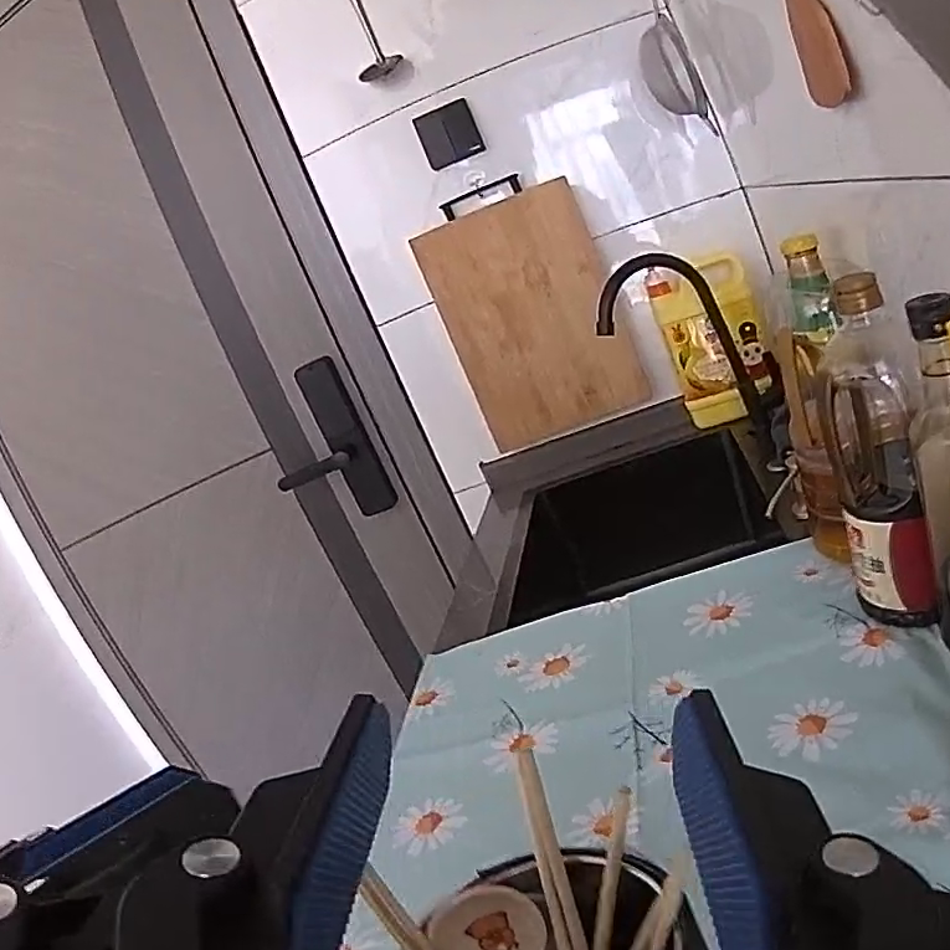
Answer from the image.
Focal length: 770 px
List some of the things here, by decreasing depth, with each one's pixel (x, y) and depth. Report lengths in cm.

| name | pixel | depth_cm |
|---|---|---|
| wooden cutting board | [514, 283] | 109.1 |
| yellow plastic bottle | [709, 393] | 107.9 |

